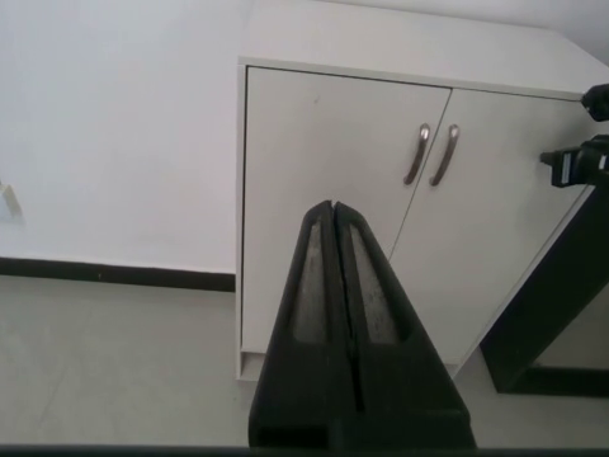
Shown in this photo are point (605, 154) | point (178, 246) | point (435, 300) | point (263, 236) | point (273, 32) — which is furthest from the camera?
point (178, 246)

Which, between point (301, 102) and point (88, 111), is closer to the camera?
point (301, 102)

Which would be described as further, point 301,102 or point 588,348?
point 588,348

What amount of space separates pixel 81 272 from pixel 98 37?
65.3 centimetres

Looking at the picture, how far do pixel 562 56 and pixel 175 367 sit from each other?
0.996 m

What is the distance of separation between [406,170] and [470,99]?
12.1cm

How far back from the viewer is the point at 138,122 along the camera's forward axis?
0.837 meters

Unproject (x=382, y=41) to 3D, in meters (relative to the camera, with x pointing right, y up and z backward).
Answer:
(0.105, 0.253, -0.567)

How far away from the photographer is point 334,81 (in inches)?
19.32

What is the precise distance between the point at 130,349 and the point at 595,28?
1185mm

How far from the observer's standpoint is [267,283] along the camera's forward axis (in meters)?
0.737

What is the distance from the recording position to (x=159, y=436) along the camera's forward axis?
89.7cm

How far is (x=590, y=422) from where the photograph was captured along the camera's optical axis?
106.3 centimetres

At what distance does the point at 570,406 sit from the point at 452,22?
100.0 cm

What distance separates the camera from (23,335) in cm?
102.4

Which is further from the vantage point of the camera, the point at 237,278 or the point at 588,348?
the point at 588,348

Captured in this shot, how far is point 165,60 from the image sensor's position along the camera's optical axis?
756mm

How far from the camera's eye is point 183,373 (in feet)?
3.306

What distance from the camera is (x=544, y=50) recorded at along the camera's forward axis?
62.8 cm

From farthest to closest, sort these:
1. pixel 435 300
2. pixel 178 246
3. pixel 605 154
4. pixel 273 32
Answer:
pixel 178 246 → pixel 435 300 → pixel 273 32 → pixel 605 154

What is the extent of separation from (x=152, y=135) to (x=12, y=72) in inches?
10.44

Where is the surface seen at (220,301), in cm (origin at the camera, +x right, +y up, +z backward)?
(-23.6, -20.3, -116.5)

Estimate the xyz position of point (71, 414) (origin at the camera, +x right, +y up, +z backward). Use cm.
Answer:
(-51.4, -41.1, -90.7)
